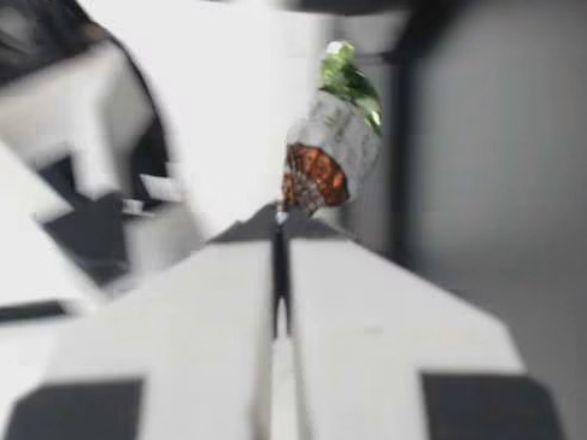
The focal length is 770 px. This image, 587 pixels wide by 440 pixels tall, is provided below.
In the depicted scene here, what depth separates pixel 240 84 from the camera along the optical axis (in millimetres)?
964

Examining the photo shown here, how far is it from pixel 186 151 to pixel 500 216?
0.54 m

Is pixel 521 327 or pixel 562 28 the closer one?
pixel 562 28

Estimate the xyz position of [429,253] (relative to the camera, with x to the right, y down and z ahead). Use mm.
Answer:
(119, 29, 675)

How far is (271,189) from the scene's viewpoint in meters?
1.01

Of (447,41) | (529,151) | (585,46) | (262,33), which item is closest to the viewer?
(585,46)

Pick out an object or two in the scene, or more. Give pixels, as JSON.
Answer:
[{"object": "candy", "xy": [334, 139]}]

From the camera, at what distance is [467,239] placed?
595 millimetres

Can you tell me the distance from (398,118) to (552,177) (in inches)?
8.43

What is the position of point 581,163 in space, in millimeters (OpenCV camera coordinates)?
(160, -31, 426)

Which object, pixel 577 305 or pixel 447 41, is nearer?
pixel 577 305

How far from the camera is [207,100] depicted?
966mm

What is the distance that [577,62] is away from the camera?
0.41 m

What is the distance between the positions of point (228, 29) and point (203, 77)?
6.8 cm

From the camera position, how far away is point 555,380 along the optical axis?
0.50 metres

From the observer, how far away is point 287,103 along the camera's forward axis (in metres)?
0.98

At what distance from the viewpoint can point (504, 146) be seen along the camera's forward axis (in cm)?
50.8

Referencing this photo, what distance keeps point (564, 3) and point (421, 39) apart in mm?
196
